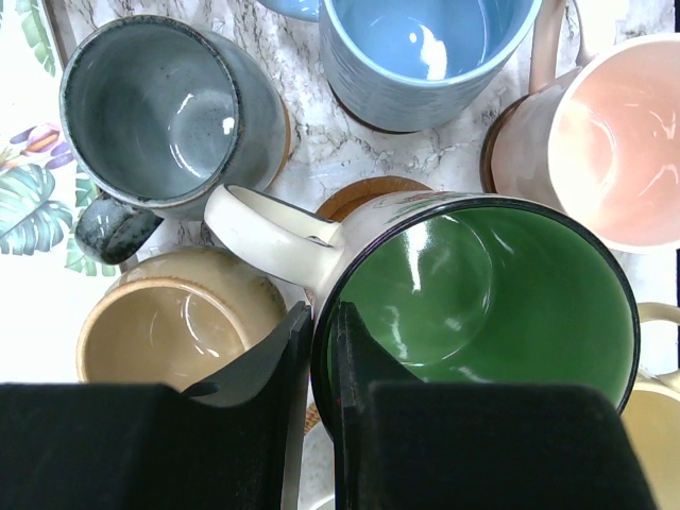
### Let me know the depth of pixel (506, 230). In inches, please. Tell me briefly.
It's 6.6 inches away.

### Give the depth of pixel (222, 181) relative to the camera. In inches, please. Tell me briefly.
Looks like 7.2 inches.

### Depth-wise, pixel (258, 392) or pixel (527, 279): which comes first? Tell me briefly.
Pretty sure it's pixel (258, 392).

### Is pixel (657, 175) nearer the camera than pixel (440, 155), or is it the reverse? Tell me briefly.
Pixel (657, 175) is nearer.

### What's the length of the vector from pixel (506, 230) to pixel (258, 392)? In inches, please. Tell me briefly.
Looks like 5.2 inches.

### In this picture, how far from the camera is pixel (129, 194)? In inches, please. Tell me briefly.
Pixel (129, 194) sits about 7.2 inches away.

